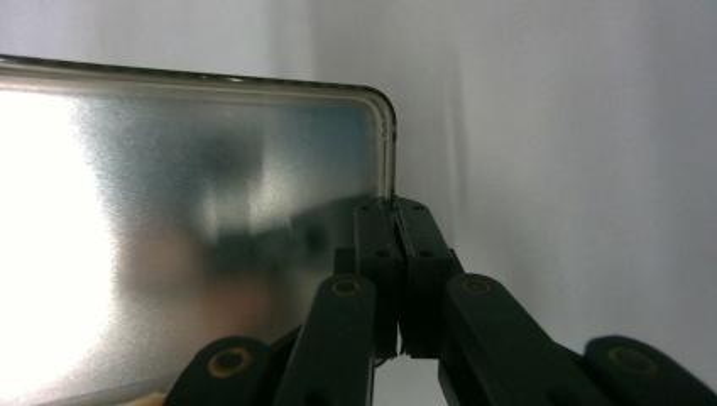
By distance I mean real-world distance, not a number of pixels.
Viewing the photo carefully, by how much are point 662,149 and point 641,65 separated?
26 mm

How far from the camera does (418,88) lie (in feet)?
0.46

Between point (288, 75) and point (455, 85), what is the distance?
7.6 centimetres

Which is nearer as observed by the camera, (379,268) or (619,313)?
(379,268)

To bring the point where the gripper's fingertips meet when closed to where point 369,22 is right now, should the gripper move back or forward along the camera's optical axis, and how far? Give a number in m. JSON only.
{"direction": "forward", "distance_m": 0.034}

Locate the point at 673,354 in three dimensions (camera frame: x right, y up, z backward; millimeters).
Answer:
(93, -45, -107)

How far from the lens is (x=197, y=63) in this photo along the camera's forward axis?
7.54 inches

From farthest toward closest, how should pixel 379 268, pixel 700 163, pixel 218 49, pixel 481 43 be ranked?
pixel 218 49, pixel 481 43, pixel 700 163, pixel 379 268

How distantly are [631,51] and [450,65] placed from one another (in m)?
0.05

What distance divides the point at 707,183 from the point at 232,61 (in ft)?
0.62

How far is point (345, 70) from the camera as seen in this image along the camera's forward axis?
0.15 meters

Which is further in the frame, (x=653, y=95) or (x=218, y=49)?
(x=218, y=49)

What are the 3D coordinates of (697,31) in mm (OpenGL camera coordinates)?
(96, 48, -103)

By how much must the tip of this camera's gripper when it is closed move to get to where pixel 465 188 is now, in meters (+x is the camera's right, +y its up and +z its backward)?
(0.029, 0.013, -0.019)

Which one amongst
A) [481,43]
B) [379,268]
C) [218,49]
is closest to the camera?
[379,268]

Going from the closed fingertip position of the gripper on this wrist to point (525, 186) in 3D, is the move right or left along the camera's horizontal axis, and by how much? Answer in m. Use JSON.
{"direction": "right", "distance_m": 0.047}

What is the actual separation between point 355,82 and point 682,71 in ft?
0.35

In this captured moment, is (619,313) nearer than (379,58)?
Yes

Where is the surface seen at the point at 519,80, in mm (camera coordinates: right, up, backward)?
(55, 41, -124)

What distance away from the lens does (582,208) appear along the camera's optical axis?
0.12 meters

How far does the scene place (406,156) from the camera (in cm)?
13.6

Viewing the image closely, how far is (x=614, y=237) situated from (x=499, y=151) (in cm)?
4.4

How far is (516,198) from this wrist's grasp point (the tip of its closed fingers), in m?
0.05

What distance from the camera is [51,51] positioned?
0.839 feet

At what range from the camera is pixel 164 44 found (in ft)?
0.67

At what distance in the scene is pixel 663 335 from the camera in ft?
0.35

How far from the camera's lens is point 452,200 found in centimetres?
13.4
